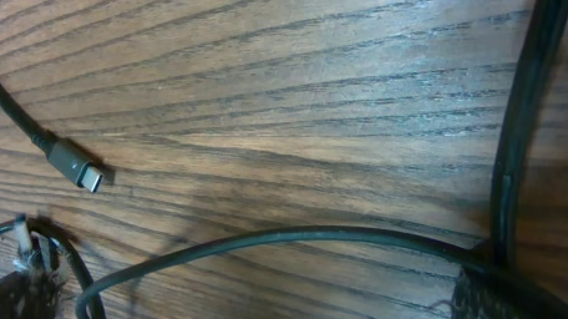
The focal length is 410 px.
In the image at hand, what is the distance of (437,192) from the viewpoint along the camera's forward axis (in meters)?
0.098

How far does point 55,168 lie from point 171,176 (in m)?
0.066

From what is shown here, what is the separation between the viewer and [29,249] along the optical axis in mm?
179

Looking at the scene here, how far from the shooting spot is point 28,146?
0.172 metres

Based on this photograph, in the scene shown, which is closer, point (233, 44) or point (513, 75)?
point (513, 75)

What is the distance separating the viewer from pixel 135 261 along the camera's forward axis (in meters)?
0.156

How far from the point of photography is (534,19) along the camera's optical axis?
81 mm

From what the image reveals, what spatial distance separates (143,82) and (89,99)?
0.030m

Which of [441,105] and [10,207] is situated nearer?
[441,105]

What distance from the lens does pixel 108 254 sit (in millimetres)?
163

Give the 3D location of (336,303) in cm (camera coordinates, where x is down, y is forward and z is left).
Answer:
(4.1, 11.8, -1.5)

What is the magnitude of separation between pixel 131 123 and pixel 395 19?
95mm

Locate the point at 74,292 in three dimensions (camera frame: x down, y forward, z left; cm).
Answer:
(6.0, 18.0, 9.5)

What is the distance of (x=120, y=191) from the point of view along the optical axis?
5.94 inches

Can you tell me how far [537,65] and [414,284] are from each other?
0.193 feet

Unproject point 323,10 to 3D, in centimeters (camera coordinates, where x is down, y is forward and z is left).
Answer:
(-3.7, 10.0, -1.0)

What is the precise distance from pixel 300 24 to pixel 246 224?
62mm

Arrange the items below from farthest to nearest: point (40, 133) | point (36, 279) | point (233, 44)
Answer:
point (40, 133)
point (233, 44)
point (36, 279)

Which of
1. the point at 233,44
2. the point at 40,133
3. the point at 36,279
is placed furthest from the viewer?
the point at 40,133

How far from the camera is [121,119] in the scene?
0.142 m

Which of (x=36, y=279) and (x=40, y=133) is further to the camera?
(x=40, y=133)

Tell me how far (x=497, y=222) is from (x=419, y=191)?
1.8cm

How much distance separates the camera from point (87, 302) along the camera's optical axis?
0.166 m
